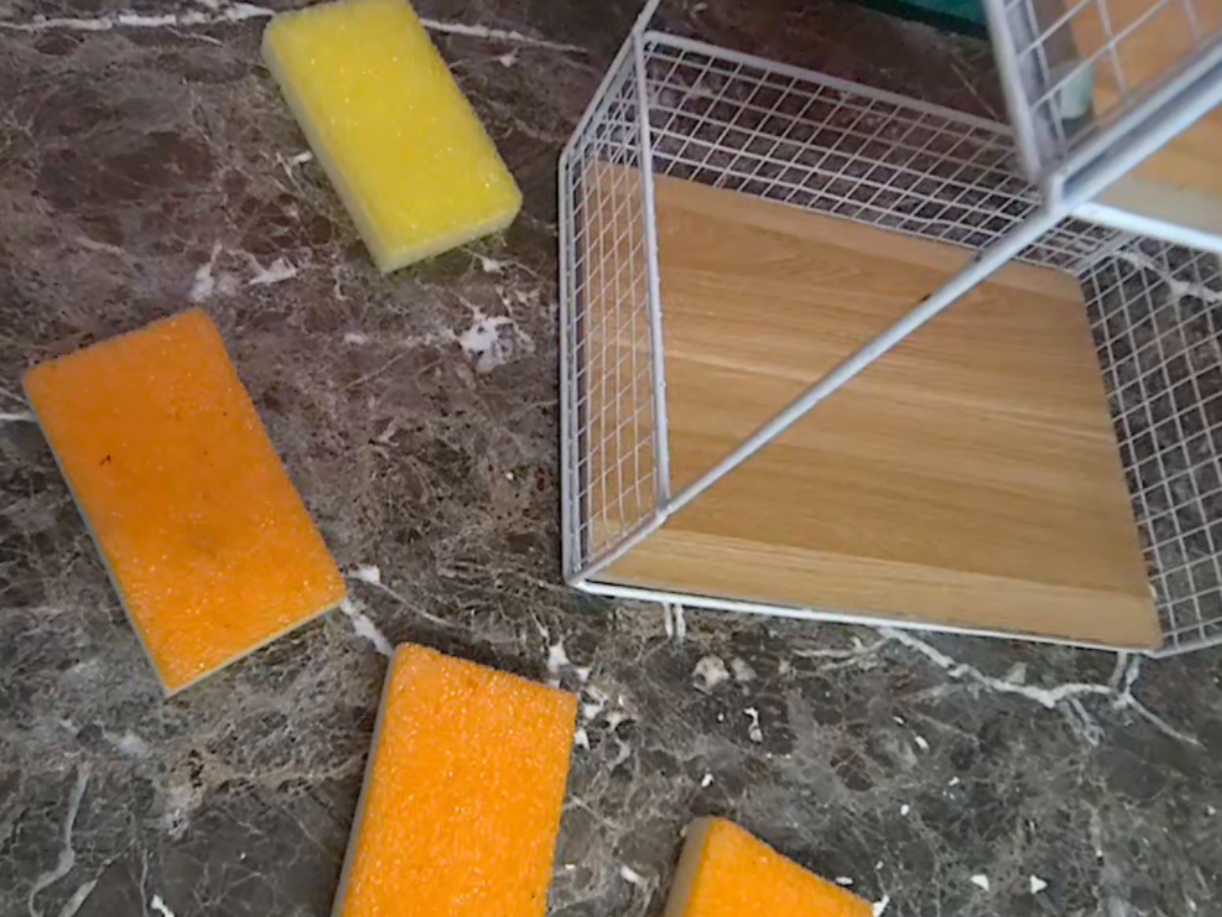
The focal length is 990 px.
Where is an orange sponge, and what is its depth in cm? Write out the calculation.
Location: (221, 563)
Opposite edges: (106, 342), (259, 645)
Span in pixels = sqrt((259 - 106)**2 + (645 - 342)**2) = 339 px
Actual span ~ 11.5 cm
Distance = focal length * actual span / span in pixels = 990 * 11.5 / 339 = 33.6 cm
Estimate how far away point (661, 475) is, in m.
0.326
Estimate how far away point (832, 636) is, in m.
0.427
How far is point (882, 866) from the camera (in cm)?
39.6
